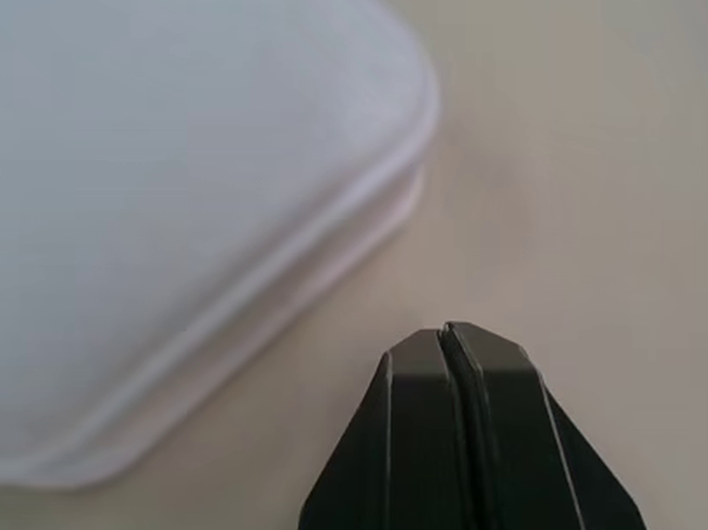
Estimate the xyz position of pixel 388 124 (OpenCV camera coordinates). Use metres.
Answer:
(0.005, -0.020, 0.101)

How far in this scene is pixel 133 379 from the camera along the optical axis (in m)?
0.09

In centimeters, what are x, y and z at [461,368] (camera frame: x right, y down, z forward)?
(1.2, 1.1, 7.4)

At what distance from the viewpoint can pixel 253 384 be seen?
0.10 metres

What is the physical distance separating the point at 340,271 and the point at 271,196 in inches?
0.69

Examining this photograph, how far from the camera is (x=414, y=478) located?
0.198 ft

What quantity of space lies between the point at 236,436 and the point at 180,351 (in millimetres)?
16

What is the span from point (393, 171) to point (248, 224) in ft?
0.08

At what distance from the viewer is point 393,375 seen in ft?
0.24

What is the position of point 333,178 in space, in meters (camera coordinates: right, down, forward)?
(-0.003, -0.012, 0.096)

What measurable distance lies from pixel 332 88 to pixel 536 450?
2.45 inches

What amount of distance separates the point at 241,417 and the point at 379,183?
0.126 feet

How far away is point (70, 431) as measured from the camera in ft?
0.28

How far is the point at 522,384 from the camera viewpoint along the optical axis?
2.75 inches

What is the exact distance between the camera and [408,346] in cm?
8.0

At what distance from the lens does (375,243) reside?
4.36 inches

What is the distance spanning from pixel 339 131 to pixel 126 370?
0.142ft

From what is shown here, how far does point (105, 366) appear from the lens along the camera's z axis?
0.09 m
